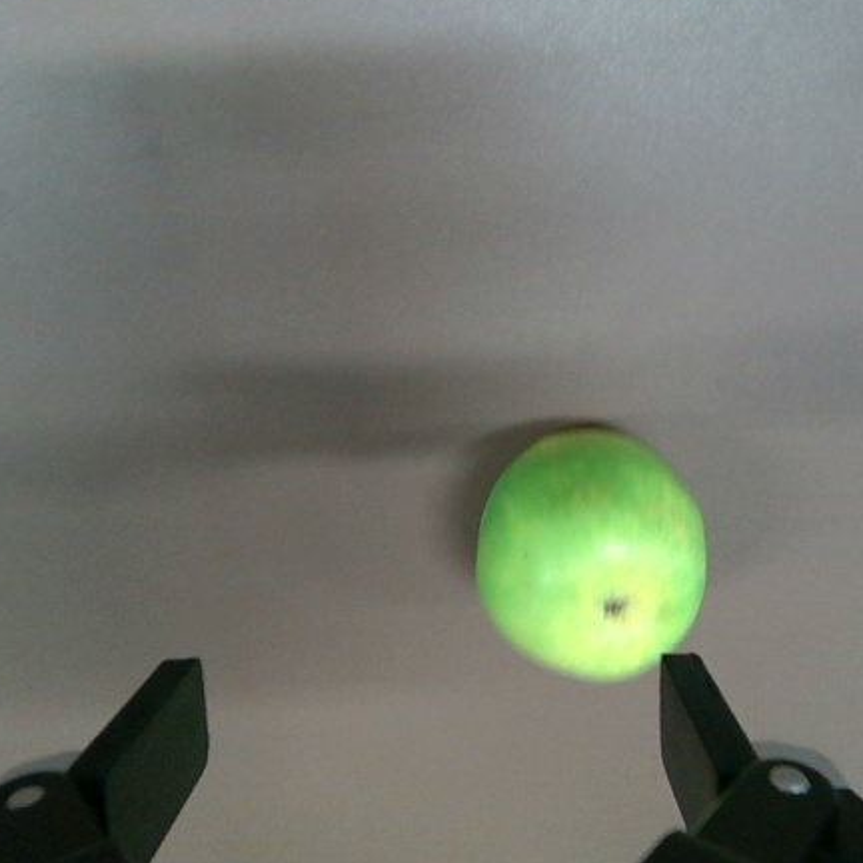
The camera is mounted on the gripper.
The left/right displacement of the apple relative to the tool tip is 4 centimeters to the right.
The apple appears at a camera distance of 24 centimeters.
